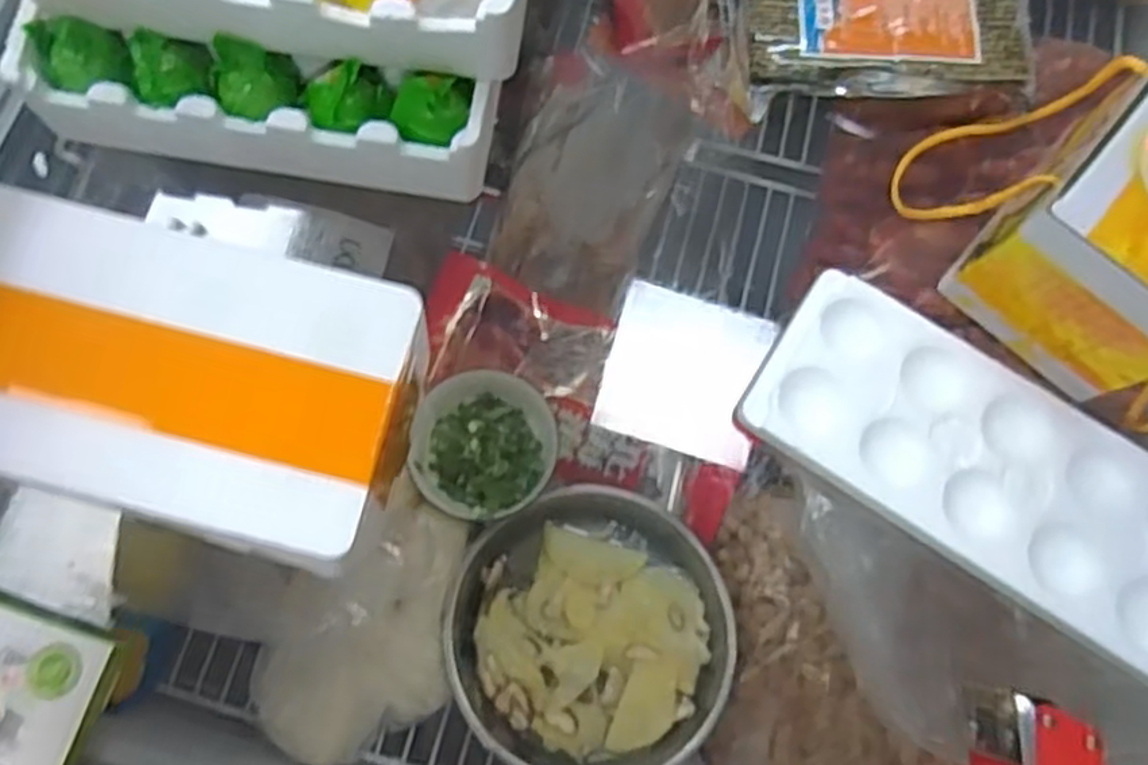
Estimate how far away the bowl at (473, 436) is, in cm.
71.0
